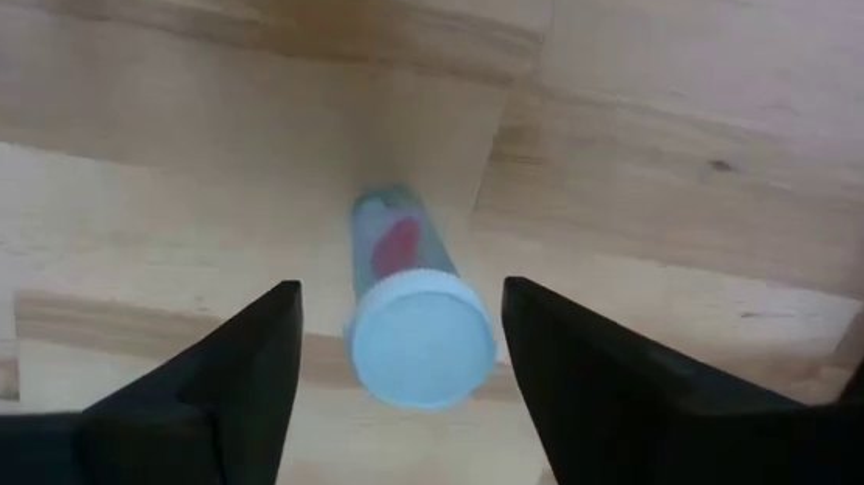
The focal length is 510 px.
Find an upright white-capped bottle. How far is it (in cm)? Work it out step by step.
Location: (409, 316)
Edges: (356, 297), (479, 297)
Span in the image = 479 − 356 = 123 px
Real span ≈ 2.2 cm
Distance = focal length × real span / span in the image = 510 × 2.2 / 123 = 9.1 cm
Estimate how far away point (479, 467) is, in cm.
18.3
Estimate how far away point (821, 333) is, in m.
0.17
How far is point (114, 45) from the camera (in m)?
0.13
